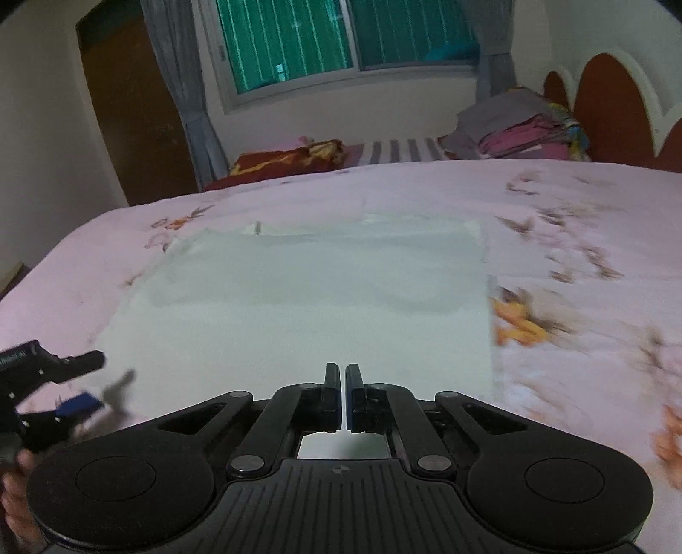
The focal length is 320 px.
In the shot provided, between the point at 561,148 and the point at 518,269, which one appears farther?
the point at 561,148

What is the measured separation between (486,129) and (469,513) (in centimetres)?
146.9

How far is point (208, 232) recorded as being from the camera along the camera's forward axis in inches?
17.02

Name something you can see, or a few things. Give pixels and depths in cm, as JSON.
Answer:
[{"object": "pink floral bedspread", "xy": [576, 239], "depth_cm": 28.5}, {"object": "red patterned pillow", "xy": [286, 160], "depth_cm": 135.0}, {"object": "pale white knit cloth", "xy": [307, 307], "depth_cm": 26.7}]

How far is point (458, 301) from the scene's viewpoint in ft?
0.78

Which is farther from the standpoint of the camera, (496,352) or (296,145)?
(296,145)

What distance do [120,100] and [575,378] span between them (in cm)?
266.6

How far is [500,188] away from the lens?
39.5 cm

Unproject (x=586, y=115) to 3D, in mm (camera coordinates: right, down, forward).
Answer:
(1073, -792, 903)

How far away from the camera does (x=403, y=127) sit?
1.63 m

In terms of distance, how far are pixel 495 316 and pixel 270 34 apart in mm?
2032

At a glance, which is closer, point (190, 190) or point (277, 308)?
point (277, 308)

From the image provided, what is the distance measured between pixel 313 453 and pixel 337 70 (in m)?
1.94

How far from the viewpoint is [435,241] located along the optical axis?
0.31m

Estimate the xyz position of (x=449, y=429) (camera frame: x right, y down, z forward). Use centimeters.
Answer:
(2.8, 3.5, 7.4)

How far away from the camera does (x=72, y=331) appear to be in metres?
0.31

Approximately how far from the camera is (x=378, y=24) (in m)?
1.29

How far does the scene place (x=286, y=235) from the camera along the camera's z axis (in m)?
0.38
